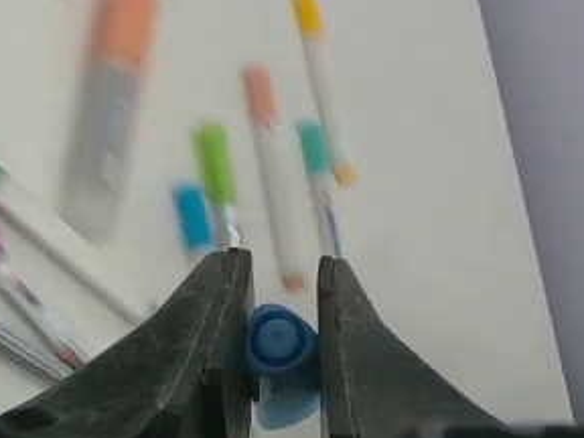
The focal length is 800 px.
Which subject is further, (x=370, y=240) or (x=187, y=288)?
(x=370, y=240)

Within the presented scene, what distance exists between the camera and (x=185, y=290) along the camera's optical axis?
0.396ft

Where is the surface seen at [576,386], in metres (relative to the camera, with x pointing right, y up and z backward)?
(0.294, -0.172, -0.817)

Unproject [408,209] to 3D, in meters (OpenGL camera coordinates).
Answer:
(0.082, 0.007, -0.558)

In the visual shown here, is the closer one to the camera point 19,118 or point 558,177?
point 19,118

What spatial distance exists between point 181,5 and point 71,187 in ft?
0.418

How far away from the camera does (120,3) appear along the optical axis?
0.341 m

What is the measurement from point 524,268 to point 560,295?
110mm

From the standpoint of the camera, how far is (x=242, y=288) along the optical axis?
0.125 m

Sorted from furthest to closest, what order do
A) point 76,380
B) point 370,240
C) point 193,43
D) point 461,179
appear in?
point 461,179 > point 370,240 > point 193,43 > point 76,380

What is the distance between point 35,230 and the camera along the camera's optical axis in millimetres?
294

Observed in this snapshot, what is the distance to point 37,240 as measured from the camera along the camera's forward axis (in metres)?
0.299

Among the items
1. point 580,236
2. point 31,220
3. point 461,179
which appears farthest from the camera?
point 580,236

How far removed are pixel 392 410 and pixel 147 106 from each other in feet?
1.004

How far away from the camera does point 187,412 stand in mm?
79

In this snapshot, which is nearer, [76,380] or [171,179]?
[76,380]

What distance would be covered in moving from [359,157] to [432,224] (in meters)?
0.104

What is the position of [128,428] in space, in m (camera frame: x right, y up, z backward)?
(-0.014, -0.018, -0.070)

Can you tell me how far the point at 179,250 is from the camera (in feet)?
1.208

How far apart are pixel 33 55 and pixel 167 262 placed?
0.107 metres

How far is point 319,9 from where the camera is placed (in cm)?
50.3

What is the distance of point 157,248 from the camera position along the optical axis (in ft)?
1.172

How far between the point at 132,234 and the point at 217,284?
232mm
